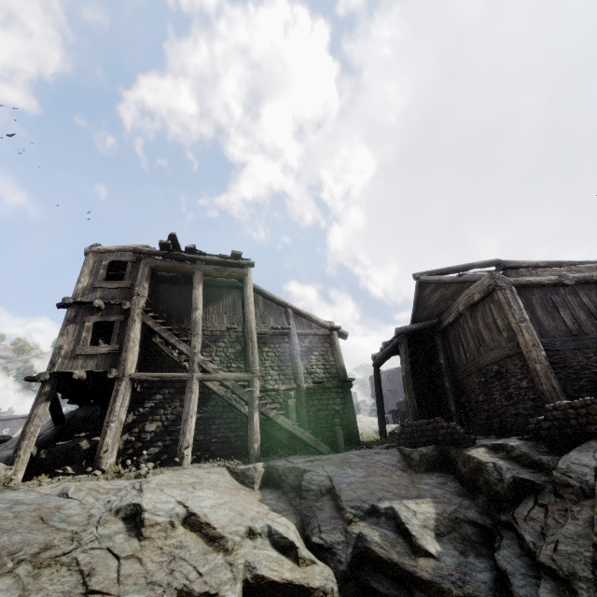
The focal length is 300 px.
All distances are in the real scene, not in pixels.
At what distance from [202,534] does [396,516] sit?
438cm

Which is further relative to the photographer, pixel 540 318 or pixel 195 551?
pixel 540 318

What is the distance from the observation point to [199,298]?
12930mm

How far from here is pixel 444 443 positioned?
9156 mm

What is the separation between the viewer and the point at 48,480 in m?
7.30

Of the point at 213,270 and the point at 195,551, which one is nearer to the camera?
the point at 195,551

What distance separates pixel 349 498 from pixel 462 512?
8.68 feet

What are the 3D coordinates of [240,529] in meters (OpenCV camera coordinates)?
(-1.25, 4.94, 6.39)

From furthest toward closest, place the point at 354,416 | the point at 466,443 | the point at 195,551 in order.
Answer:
the point at 354,416 > the point at 466,443 > the point at 195,551

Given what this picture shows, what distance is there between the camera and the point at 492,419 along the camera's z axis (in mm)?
11367

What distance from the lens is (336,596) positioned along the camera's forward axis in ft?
20.1

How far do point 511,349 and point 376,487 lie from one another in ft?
22.1

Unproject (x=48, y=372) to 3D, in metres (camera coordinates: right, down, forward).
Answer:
(-8.28, 2.46, 9.91)

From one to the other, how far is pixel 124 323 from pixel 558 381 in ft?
49.3

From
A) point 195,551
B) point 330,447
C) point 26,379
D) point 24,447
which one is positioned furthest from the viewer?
point 330,447

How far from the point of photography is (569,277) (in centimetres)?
1129

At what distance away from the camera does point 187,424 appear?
10406 mm

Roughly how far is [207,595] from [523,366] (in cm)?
1067

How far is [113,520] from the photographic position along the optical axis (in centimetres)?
587

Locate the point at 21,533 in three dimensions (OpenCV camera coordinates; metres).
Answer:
(-4.65, 3.95, 5.02)

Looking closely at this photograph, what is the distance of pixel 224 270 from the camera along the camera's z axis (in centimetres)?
1401

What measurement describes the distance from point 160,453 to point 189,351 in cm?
414
